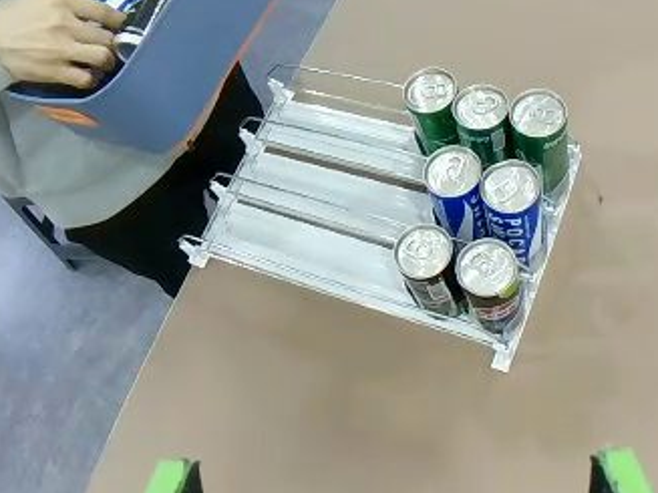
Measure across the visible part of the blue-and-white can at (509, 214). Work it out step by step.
Real size ~ 4.7 cm
Edge pixels: (487, 216), (541, 212)
Apparent size = sqrt((541 - 487)**2 + (216 - 212)**2) = 54 px
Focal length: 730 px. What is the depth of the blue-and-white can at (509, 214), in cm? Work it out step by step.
Depth = focal length * real size / apparent size = 730 * 4.7 / 54 = 63.5 cm
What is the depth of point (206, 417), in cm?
72.6
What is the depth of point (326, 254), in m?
0.768
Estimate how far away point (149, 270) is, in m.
1.015
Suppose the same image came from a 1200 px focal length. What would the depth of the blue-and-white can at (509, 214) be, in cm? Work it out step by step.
Depth = focal length * real size / apparent size = 1200 * 4.7 / 54 = 104.4 cm
